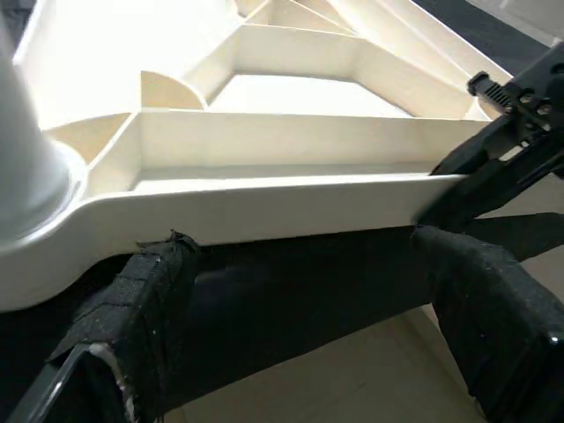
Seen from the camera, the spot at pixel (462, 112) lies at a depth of 26.6 cm.
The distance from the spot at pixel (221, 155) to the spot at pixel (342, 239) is 7.5 cm.
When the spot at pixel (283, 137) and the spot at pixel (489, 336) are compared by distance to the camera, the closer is the spot at pixel (489, 336).
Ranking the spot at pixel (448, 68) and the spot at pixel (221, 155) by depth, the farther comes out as the spot at pixel (448, 68).
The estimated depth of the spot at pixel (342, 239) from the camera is 18.9 cm.
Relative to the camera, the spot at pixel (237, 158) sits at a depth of 18.1 cm.
